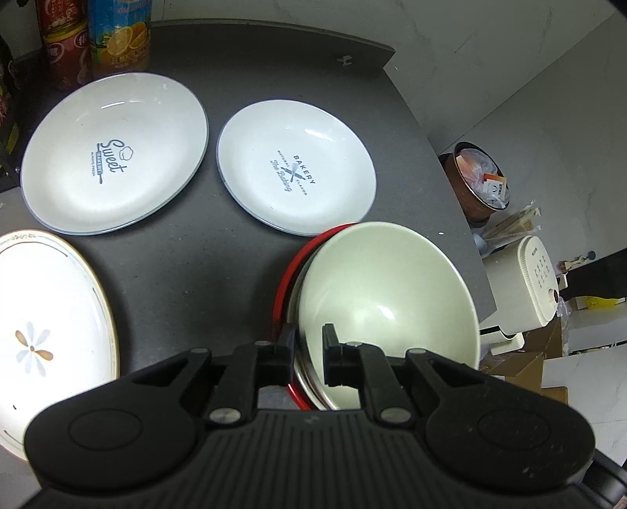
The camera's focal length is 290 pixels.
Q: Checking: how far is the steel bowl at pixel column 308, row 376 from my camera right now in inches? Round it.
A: About 6 in.
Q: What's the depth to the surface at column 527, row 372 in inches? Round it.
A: About 26 in.
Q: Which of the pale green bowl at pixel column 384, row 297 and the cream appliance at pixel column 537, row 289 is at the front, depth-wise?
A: The pale green bowl.
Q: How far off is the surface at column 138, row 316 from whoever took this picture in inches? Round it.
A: About 8 in.
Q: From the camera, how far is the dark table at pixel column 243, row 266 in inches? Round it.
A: About 10 in.
